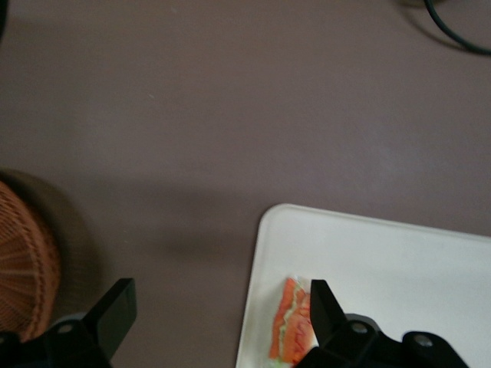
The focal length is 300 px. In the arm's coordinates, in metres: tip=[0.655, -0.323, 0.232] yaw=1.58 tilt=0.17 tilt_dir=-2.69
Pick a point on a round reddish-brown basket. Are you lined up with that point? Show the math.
Round reddish-brown basket: at (26, 290)
Spot straight below the gripper: (249, 225)
Gap right in the picture ≈ -0.300 m
Gap up in the picture ≈ -0.086 m
Picture right, in the arm's axes = (cos(yaw), sin(yaw)) = (cos(1.58), sin(1.58)) = (-0.009, 1.000)
Picture up, in the arm's axes = (-sin(yaw), cos(yaw)) = (-1.000, -0.009)
Move = gap right · picture right + gap up · picture up = -0.300 · (-0.009, 1.000) + (-0.086) · (-1.000, -0.009) = (0.089, -0.299) m
New position = tip + move = (0.655, -0.323) + (0.089, -0.299) = (0.744, -0.622) m
Length of the move = √(0.089² + (-0.299)²) = 0.312 m
Lined up (within 0.02 m)? 0.312 ≥ 0.02, so no
